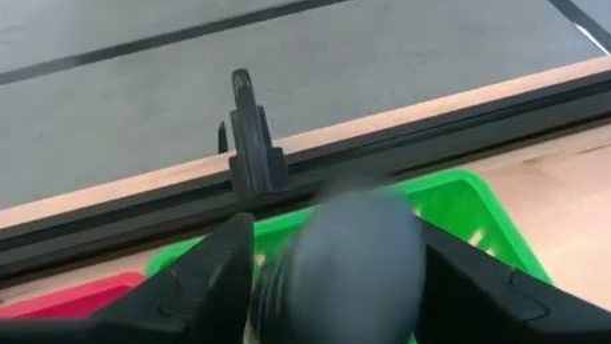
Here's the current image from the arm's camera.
[request] What's the depth to the spot at column 340, row 108 in m? Format: JSON
[reply] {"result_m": 1.43}
[request] distance from the spot at column 358, row 83 to the spot at column 454, row 270 in m? Format: JSON
[reply] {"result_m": 1.46}
[request] What distance is there between the spot at column 211, row 60 and the spot at column 340, row 108 in m? Format: JSON
[reply] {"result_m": 0.56}
[request] Determine the distance from the spot at column 330, row 64 to the spot at column 472, row 198. Report lengths in m. Format: JSON
[reply] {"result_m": 1.47}
[request] Is the spot at column 330, row 64 or the spot at column 454, row 270 the nearer one? Format: JSON
[reply] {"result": "spot at column 454, row 270"}
[request] What's the distance from my viewpoint to the spot at column 358, row 83 in m? Format: JSON
[reply] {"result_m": 1.49}
[request] I'd like the distance from the camera to the spot at column 472, row 198. Report lengths in m. Format: JSON
[reply] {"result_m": 0.14}
[request] Work out how far the spot at column 95, row 143 is from the camera's viewpoint. Report lengths in m. Format: JSON
[reply] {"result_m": 1.43}
